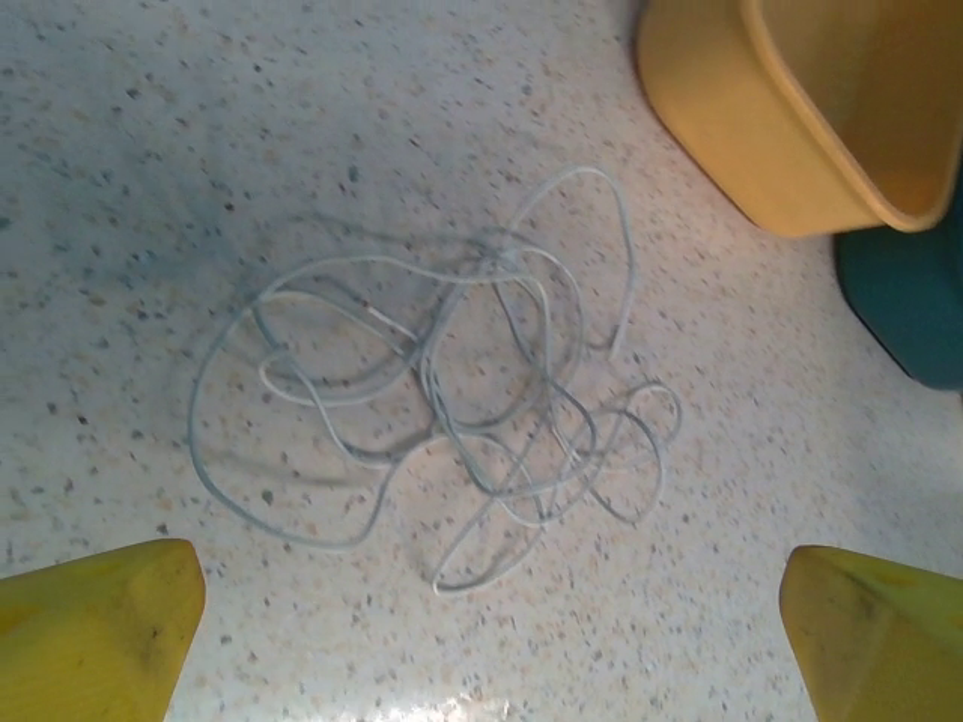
Query: Poking the yellow tray at pixel 874,112 so it moves toward the image's vertical centre line: right or left side?
a) left b) right
Result: b
Query: As a diptych made by cutting this image in two, which panel shows the part of the teal bin at pixel 900,279, right or left?
a) right b) left
Result: a
Query: Would the teal bin at pixel 900,279 be right of centre in a horizontally flipped copy of this image?
a) no b) yes
Result: a
